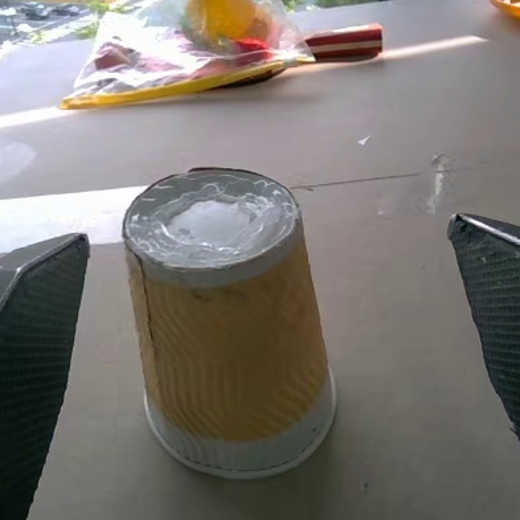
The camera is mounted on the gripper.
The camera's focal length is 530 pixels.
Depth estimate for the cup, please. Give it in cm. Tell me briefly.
Somewhere near 14.9 centimetres.
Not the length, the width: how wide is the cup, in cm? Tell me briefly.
Approximately 5.9 centimetres.
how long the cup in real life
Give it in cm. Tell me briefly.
It comes to about 10.3 centimetres.
